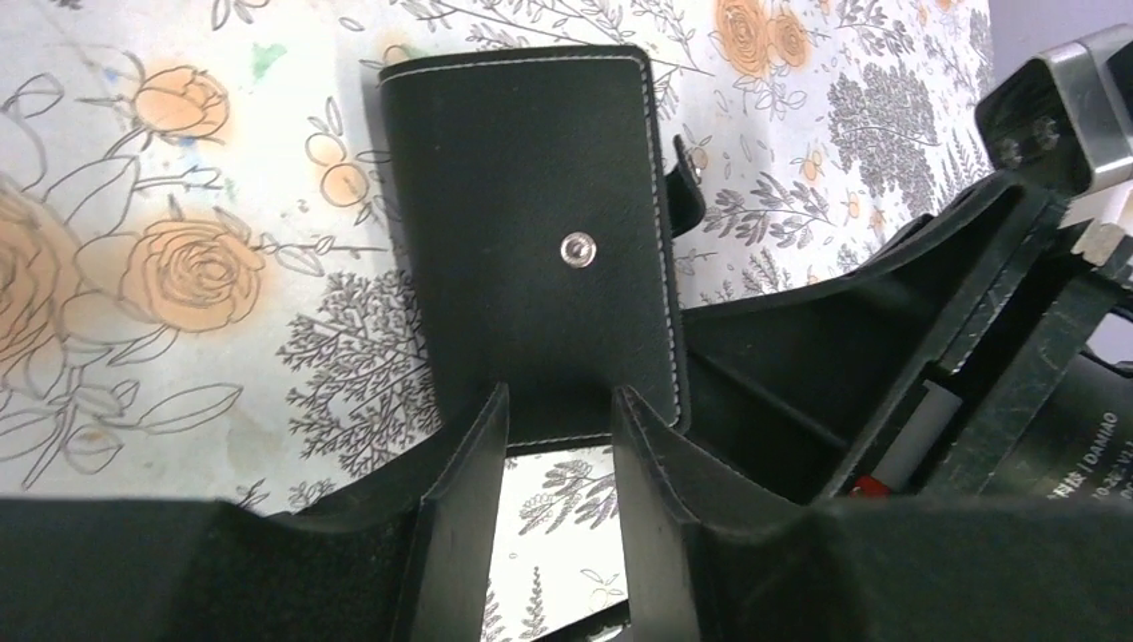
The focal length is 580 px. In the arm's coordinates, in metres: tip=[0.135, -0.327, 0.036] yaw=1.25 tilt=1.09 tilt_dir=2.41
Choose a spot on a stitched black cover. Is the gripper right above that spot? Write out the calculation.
Stitched black cover: pixel (521, 127)
Going straight down, the gripper lands at: (552, 398)
Error right in the picture ≈ -0.012 m
Error up in the picture ≈ 0.070 m
Picture right, in the arm's axes = (cos(yaw), sin(yaw)) = (cos(1.25), sin(1.25)) = (0.315, 0.949)
Picture up, in the arm's axes = (-sin(yaw), cos(yaw)) = (-0.949, 0.315)
Move = error right * picture right + error up * picture up = -0.012 * (0.315, 0.949) + 0.070 * (-0.949, 0.315) = (-0.070, 0.011) m
New position = tip + move = (0.135, -0.327) + (-0.070, 0.011) = (0.065, -0.316) m
Length of the move = sqrt((-0.070)^2 + 0.011^2) = 0.071 m
Lined up (within 0.02 m)? 0.071 >= 0.02, so no
